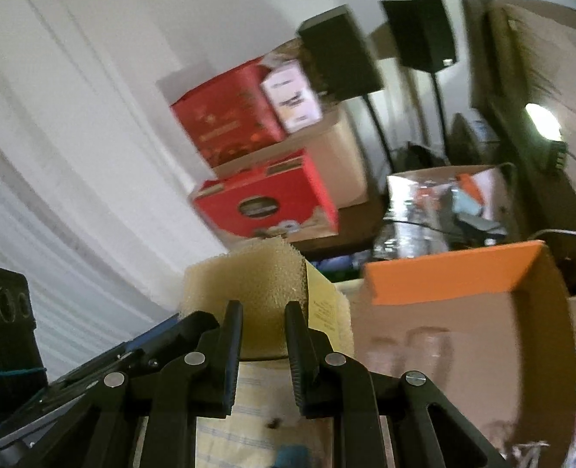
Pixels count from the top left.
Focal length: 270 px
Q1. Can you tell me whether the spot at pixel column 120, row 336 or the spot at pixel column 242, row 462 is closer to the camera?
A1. spot at pixel column 242, row 462

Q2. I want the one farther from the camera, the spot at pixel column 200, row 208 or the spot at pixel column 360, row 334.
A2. spot at pixel column 200, row 208

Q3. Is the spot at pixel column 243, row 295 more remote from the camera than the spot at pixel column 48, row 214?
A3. No.

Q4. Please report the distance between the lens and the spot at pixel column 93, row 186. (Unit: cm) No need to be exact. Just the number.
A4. 38

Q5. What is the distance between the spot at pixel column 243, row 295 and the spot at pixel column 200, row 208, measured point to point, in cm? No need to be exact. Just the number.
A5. 63

